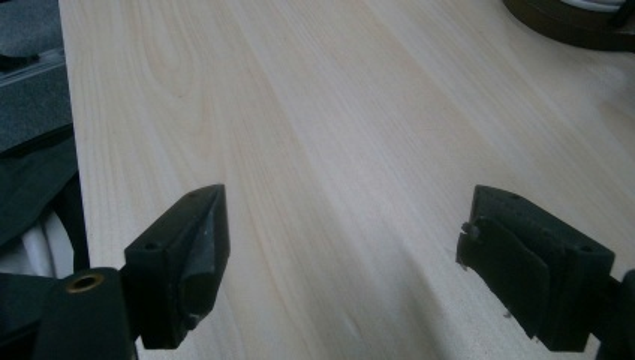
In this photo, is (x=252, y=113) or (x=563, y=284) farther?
(x=252, y=113)

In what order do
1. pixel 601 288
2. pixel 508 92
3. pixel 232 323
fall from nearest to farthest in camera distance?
pixel 601 288
pixel 232 323
pixel 508 92

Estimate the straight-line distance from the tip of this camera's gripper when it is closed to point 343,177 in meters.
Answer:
0.044

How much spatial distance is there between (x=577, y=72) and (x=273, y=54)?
170mm

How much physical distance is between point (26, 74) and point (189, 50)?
1.241 metres

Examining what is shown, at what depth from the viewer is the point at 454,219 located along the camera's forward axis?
0.465 ft

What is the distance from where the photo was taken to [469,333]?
12.1cm

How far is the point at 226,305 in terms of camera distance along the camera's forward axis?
0.132 meters

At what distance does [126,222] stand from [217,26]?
0.138 metres

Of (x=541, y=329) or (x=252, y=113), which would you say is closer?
(x=541, y=329)

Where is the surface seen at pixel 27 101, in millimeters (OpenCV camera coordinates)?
(-894, -242, 1000)

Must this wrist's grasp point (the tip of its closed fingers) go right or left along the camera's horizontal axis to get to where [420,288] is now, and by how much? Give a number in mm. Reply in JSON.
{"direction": "right", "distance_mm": 32}

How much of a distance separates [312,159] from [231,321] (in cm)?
8.0

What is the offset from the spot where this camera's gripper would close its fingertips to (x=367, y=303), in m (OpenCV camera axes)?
(0.011, 0.043, 0.016)

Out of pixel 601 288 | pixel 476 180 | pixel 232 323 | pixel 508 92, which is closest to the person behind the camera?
pixel 601 288

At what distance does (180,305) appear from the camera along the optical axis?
6.8 cm

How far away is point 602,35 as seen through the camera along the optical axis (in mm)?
174

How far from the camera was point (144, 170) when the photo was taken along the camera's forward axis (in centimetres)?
16.5

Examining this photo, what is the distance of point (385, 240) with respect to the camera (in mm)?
140

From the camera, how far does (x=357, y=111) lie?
17.3 centimetres

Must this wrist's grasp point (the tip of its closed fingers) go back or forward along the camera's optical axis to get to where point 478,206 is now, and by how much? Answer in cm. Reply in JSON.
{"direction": "back", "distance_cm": 2.4}

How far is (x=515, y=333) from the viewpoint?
120mm

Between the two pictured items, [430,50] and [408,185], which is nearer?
[408,185]

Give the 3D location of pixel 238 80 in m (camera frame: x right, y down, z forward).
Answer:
(-0.045, -0.058, 0.190)

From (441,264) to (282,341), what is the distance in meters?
0.070

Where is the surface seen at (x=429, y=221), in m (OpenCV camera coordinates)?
(0.049, 0.018, 0.142)
